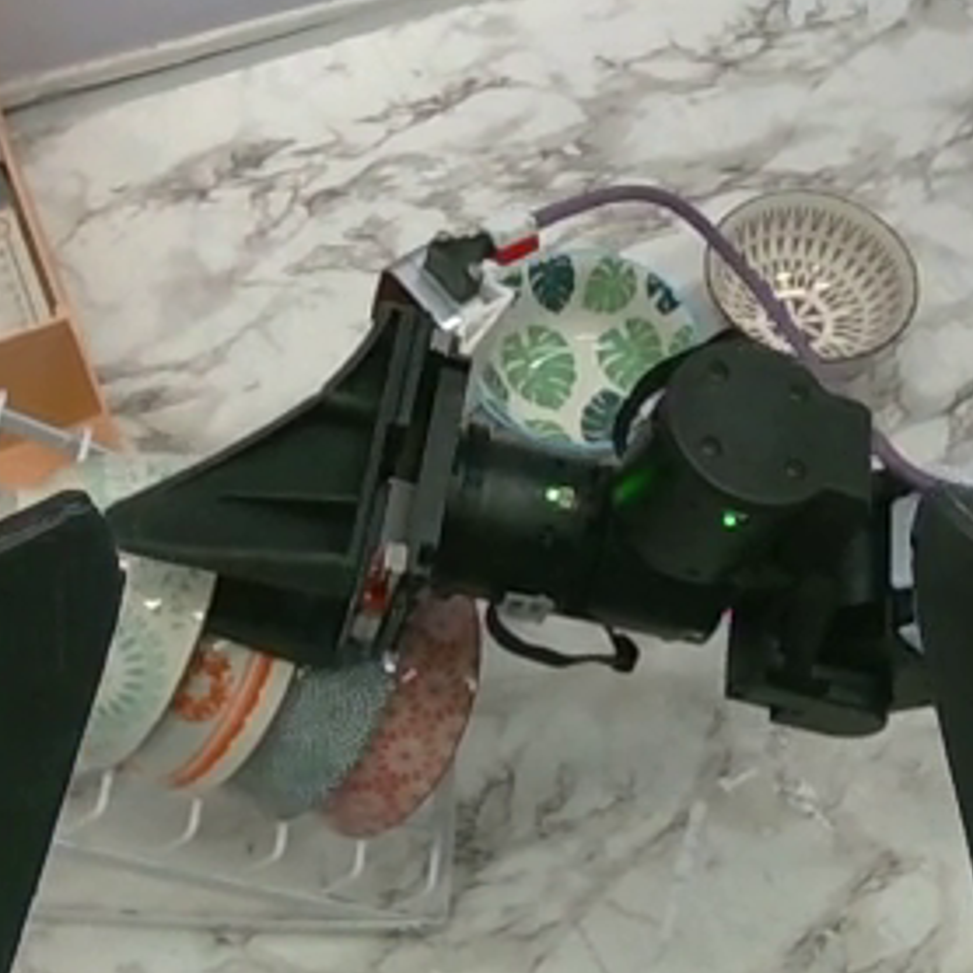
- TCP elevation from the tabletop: 49.6 cm
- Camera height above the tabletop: 63.0 cm
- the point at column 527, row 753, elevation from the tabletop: 0.0 cm
